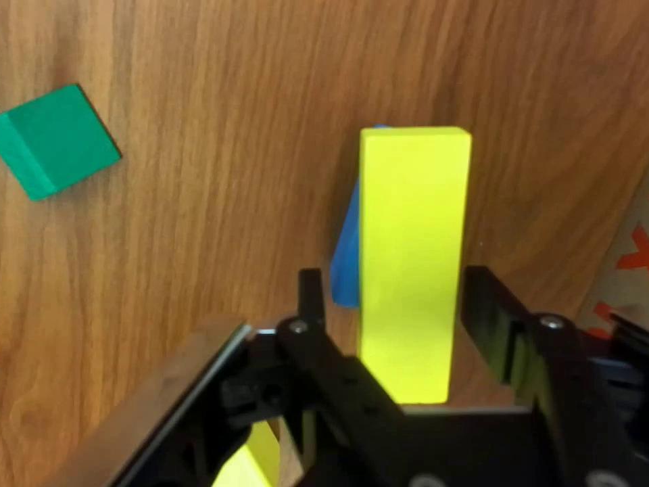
Query: Could you check if the yellow bar at x=414, y=203 is closer to the camera than 6.5 centimetres? (yes/no)
Result: No.
Query: How far does the blue brick at x=347, y=270 lie from the point of view of this shot, in centimeters? A rough figure will do.
Result: 18
Query: Tell me how far into the scene point x=236, y=132 sits, measured from the camera. [centimeters] A rough figure will do.
Result: 18
